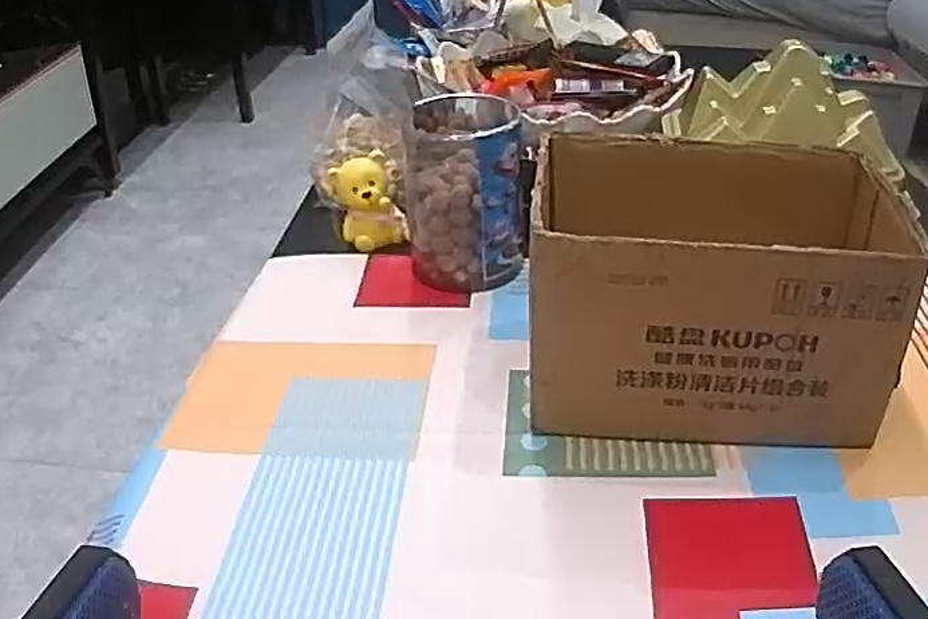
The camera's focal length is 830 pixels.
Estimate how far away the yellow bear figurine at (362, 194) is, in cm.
75.1
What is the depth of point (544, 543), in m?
0.458
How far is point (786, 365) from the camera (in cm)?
47.1
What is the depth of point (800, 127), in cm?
62.7
